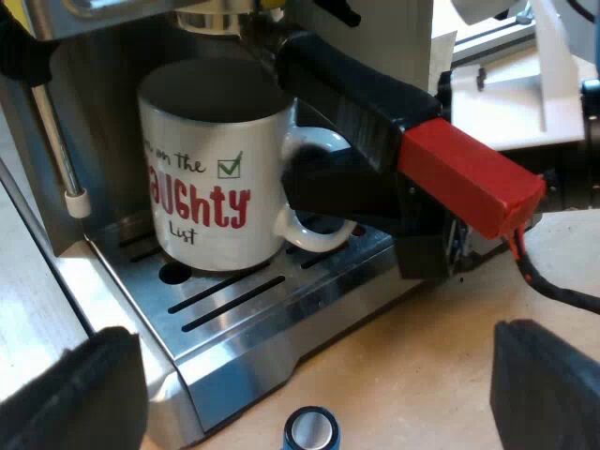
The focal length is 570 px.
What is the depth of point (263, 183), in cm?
29.2
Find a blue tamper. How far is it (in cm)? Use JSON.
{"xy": [307, 429], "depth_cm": 24.9}
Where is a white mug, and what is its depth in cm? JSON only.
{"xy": [212, 179], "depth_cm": 28.0}
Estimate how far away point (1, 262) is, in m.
0.342
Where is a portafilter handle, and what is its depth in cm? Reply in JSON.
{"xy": [356, 94], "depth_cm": 20.7}
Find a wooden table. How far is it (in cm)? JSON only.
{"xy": [422, 356], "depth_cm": 36.0}
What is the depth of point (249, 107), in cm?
30.2
